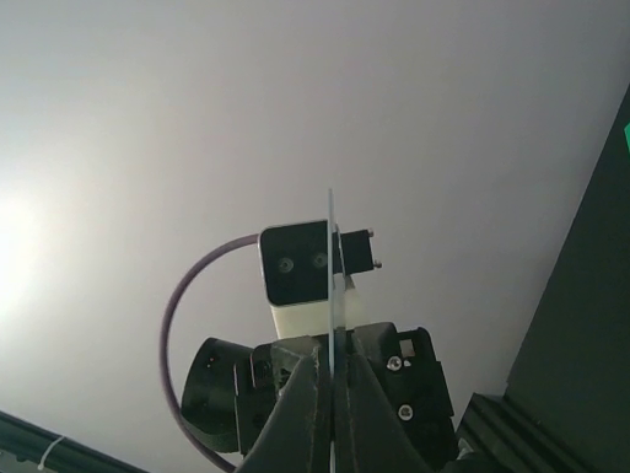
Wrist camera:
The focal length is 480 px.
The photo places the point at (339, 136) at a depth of 687 mm.
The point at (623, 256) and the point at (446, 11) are 413 mm apart.
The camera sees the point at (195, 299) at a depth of 690 mm.
